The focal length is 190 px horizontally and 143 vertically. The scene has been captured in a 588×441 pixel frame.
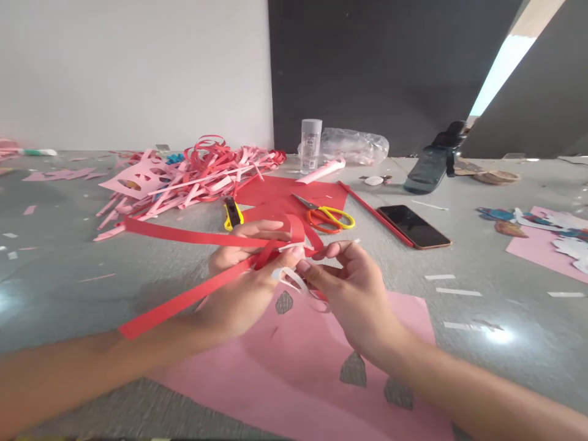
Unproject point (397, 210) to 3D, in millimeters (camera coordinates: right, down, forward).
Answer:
(368, -48, 671)

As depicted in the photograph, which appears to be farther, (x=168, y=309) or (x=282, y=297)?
(x=282, y=297)

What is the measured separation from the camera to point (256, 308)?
181 mm

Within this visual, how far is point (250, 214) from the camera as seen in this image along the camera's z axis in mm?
465

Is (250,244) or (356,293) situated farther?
(250,244)

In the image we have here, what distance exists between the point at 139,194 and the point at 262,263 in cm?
49.4

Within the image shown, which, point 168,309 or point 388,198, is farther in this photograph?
point 388,198

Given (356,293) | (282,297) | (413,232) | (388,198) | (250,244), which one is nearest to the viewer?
(356,293)

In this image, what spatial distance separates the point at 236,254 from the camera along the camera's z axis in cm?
19.9

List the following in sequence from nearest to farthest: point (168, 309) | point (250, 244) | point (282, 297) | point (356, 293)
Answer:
1. point (168, 309)
2. point (356, 293)
3. point (250, 244)
4. point (282, 297)

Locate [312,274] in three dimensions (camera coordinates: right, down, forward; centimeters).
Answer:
(2.0, 7.6, 20.3)

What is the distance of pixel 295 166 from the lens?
713 mm

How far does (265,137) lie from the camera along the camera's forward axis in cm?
82.2

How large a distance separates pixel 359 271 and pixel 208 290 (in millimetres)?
144

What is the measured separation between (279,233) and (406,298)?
9.03 inches

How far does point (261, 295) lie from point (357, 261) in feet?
0.356

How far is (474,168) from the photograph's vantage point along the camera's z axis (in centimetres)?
70.9

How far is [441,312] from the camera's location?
256 mm

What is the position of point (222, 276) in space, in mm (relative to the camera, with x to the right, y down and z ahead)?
(-65, 68, 177)

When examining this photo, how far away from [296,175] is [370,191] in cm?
26.1

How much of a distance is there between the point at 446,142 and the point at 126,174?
0.809 meters

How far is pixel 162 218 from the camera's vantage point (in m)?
0.455

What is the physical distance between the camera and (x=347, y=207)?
0.480 meters
